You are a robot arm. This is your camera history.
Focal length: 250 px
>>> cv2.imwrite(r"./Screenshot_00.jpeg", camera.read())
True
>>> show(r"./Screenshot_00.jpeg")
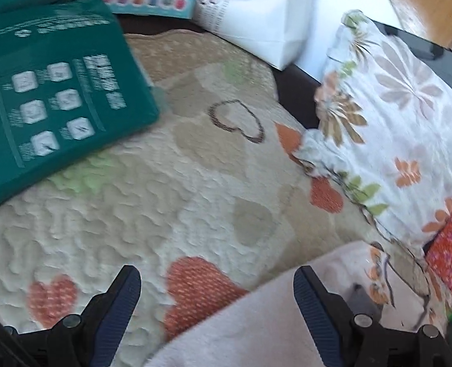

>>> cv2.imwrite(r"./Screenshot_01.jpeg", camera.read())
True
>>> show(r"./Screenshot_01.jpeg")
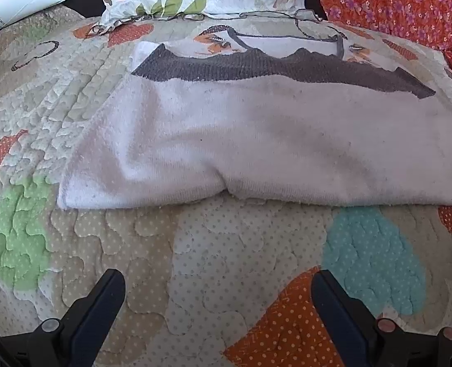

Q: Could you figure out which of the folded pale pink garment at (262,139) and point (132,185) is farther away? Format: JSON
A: {"value": "folded pale pink garment at (262,139)"}
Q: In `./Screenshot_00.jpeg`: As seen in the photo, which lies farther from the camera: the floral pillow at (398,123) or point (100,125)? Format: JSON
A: {"value": "floral pillow at (398,123)"}
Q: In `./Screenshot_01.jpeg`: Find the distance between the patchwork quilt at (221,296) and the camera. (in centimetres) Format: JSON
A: {"value_cm": 13.0}
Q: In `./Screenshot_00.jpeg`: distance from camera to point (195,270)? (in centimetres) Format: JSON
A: {"value_cm": 22.7}
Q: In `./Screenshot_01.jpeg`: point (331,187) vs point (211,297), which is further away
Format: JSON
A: {"value": "point (331,187)"}
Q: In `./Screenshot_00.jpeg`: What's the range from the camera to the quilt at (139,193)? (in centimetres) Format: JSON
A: {"value_cm": 24.1}
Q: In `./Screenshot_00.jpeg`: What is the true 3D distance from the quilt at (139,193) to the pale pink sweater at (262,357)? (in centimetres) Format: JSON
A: {"value_cm": 20.1}
